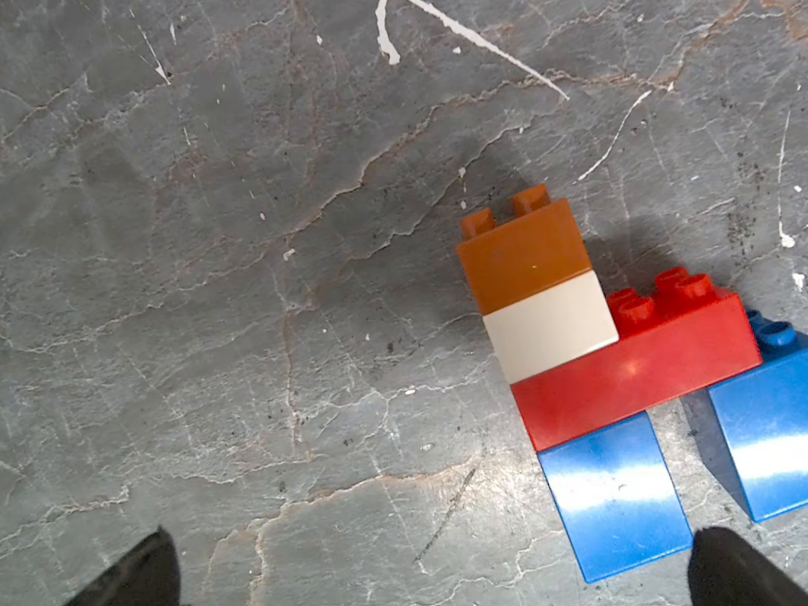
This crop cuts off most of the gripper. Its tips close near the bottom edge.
(1) I need to line up with the red bar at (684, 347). How far sideways? [centimeters] Return JSON. Use signs: + is right.
Solution: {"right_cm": 6.3}
(2) Should the gripper go up or down in the onboard camera view so it's aimed squarely at the red bar? Return JSON.
Solution: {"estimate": "up"}
(3) Would the gripper still be short of the orange brick after advancing 10 centimeters in the direction it points? Return JSON.
Solution: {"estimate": false}
(4) distance camera the red bar
[centimeters] Return JSON.
Solution: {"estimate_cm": 13.6}
(5) What move in the plane normal to the approach direction makes the tool tip face the orange brick head-on? [centimeters] Return JSON. Positive means right and up.
Solution: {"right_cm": 2.1, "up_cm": 3.1}
